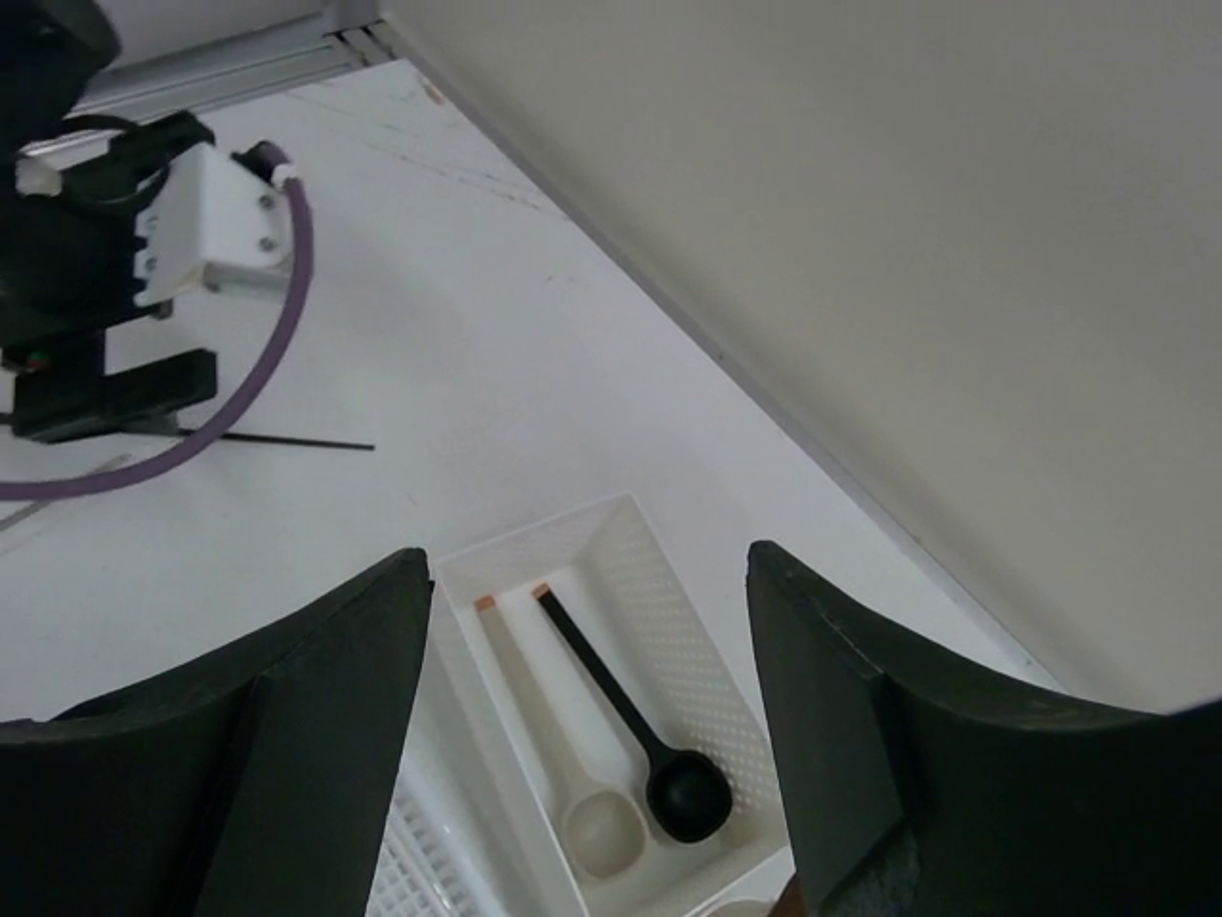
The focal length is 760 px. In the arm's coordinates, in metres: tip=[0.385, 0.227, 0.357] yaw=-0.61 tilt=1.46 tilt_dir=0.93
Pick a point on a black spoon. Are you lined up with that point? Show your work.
Black spoon: at (690, 797)
Going straight down, the gripper lands at: (451, 813)
Error right in the picture ≈ 0.128 m
Error up in the picture ≈ 0.009 m
Picture right, in the arm's axes = (cos(yaw), sin(yaw)) = (cos(-0.61), sin(-0.61)) = (0.820, -0.573)
Picture up, in the arm's axes = (-sin(yaw), cos(yaw)) = (0.573, 0.820)
Move = error right * picture right + error up * picture up = 0.128 * (0.820, -0.573) + 0.009 * (0.573, 0.820) = (0.110, -0.066) m
New position = tip + move = (0.385, 0.227) + (0.110, -0.066) = (0.495, 0.161) m
Distance to move = sqrt(0.110^2 + (-0.066)^2) = 0.128 m
Lined up (within 0.02 m)? 0.128 >= 0.02, so no
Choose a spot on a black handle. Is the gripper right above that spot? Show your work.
Black handle: at (569, 631)
Going straight down, the gripper lands at: (451, 813)
Error right in the picture ≈ 0.060 m
Error up in the picture ≈ 0.105 m
Picture right, in the arm's axes = (cos(yaw), sin(yaw)) = (cos(-0.61), sin(-0.61)) = (0.820, -0.573)
Picture up, in the arm's axes = (-sin(yaw), cos(yaw)) = (0.573, 0.820)
Move = error right * picture right + error up * picture up = 0.060 * (0.820, -0.573) + 0.105 * (0.573, 0.820) = (0.109, 0.052) m
New position = tip + move = (0.385, 0.227) + (0.109, 0.052) = (0.494, 0.279) m
Distance to move = sqrt(0.109^2 + 0.052^2) = 0.121 m
Lined up (within 0.02 m)? 0.121 >= 0.02, so no
